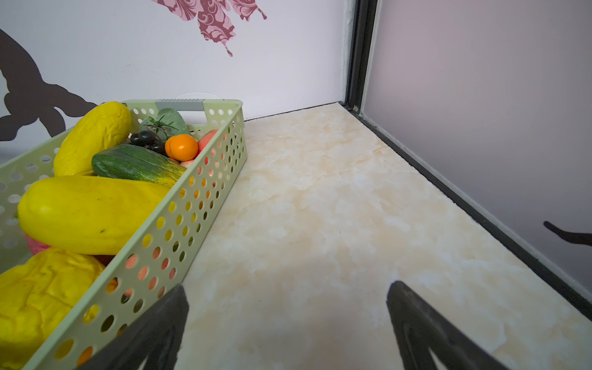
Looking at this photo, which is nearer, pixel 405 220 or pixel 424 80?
pixel 405 220

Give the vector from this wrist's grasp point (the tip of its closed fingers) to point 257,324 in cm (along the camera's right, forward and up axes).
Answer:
(-2.3, 7.2, -6.2)

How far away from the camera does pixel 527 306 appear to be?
0.161 metres

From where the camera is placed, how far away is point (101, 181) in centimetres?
15.6

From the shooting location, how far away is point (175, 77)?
0.406 meters

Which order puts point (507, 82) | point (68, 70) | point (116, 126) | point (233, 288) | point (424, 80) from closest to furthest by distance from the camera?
1. point (233, 288)
2. point (507, 82)
3. point (116, 126)
4. point (424, 80)
5. point (68, 70)

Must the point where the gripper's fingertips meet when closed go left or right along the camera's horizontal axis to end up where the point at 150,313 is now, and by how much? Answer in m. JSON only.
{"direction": "left", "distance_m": 0.048}

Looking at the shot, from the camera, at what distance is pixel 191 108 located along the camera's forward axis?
304 millimetres

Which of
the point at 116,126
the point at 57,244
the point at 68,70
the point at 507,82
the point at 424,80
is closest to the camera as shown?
the point at 57,244

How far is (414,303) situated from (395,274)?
127mm

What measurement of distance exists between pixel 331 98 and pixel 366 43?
0.125 meters

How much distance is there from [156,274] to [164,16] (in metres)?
0.397

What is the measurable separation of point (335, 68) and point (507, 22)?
0.975 feet

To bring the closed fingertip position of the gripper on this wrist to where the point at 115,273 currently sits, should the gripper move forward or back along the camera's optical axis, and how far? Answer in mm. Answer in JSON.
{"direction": "forward", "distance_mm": 29}

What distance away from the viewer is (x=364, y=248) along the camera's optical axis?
0.207 meters

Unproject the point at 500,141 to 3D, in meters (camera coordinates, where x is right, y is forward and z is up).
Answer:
(0.250, 0.242, 0.036)

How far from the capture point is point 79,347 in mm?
109

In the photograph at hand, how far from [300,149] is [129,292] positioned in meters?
0.263

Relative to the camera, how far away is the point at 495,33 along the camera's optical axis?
8.87 inches

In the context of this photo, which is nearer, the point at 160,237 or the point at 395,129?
the point at 160,237

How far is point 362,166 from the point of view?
29.6cm

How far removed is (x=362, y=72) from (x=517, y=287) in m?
0.415

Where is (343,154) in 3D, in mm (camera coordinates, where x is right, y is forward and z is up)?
(87, 322, 30)

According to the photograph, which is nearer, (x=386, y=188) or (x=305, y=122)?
(x=386, y=188)

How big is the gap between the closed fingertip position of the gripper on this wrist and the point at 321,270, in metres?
0.110

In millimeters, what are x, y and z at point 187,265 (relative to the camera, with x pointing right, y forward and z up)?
(-94, 196, -79)

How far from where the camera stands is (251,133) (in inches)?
15.39
